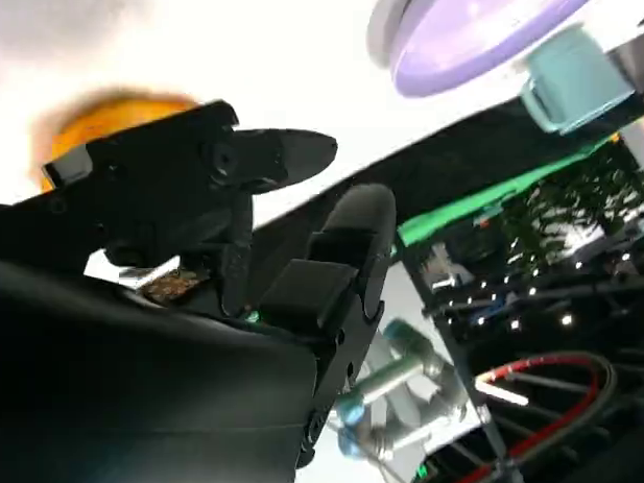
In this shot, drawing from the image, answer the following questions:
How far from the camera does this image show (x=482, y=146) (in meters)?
0.931

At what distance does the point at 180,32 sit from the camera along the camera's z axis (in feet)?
0.598

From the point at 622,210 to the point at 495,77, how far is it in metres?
4.204

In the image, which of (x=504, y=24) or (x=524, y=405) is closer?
(x=504, y=24)

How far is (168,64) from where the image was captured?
0.646 feet

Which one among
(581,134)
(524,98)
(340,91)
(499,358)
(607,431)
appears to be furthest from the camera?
(499,358)

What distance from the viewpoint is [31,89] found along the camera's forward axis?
17.1cm

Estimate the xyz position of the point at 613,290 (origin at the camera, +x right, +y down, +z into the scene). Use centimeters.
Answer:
(312.2, 52.7, 435.4)

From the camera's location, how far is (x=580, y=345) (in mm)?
4446

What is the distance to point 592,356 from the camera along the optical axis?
403.4cm

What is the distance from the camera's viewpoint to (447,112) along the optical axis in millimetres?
520

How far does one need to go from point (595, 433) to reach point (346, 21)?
400.2 centimetres

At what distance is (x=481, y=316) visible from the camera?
5.128 metres

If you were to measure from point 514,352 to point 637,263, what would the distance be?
1.602 metres

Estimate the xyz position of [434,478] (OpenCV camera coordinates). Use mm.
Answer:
(926, 1953, 3311)

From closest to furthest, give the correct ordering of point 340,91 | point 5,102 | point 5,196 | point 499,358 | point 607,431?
1. point 5,102
2. point 5,196
3. point 340,91
4. point 607,431
5. point 499,358

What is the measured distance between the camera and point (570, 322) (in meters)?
4.569

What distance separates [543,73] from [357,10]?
1.071 ft

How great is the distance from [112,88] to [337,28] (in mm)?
128

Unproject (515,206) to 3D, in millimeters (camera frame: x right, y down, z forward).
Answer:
(1829, -337, 3879)

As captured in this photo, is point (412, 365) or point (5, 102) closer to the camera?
point (5, 102)

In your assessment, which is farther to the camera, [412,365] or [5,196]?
[412,365]

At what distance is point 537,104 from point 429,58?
0.711 ft
